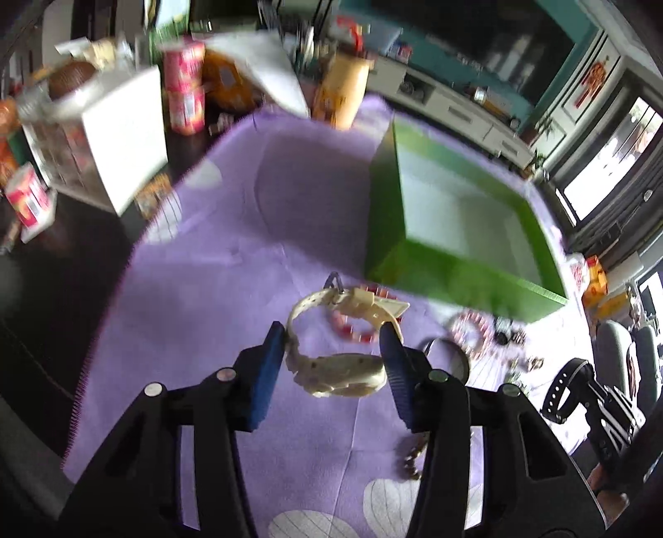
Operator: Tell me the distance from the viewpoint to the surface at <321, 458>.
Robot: The depth is 143 mm.
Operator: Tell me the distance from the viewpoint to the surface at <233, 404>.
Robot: The depth is 64 mm.
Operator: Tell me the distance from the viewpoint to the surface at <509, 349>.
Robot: The depth is 245 mm.
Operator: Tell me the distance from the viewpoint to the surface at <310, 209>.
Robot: The depth is 257 mm.
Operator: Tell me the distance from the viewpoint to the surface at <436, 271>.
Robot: The depth is 201 mm.
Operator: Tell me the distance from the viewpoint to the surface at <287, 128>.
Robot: The depth is 326 mm.
